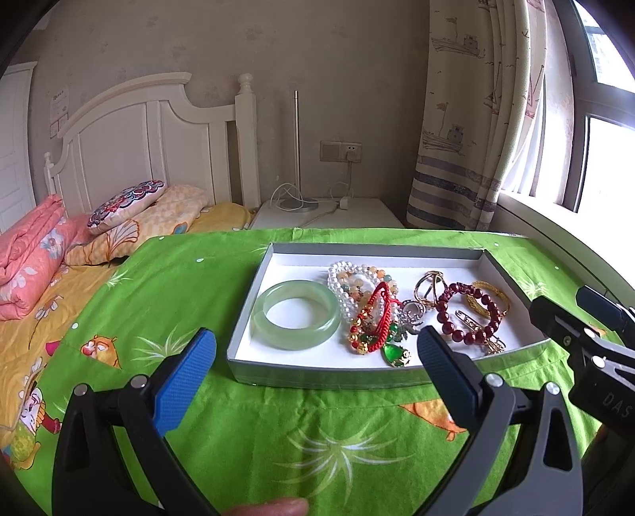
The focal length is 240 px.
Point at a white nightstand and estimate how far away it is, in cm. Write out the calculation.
Position in the image: (364, 212)
Opposite edges: (256, 213), (391, 212)
Size in pixels = sqrt((391 - 256)^2 + (213 - 212)^2) = 135 px
Physical size: about 51.2 cm
Depth = focal length * physical size / size in pixels = 240 * 51.2 / 135 = 91.0 cm
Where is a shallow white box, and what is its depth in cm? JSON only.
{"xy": [461, 267], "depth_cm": 29.2}
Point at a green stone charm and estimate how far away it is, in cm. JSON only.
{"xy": [395, 355], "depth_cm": 18.0}
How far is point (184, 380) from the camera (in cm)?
7.4
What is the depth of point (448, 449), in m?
0.110
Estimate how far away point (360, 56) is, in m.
0.728
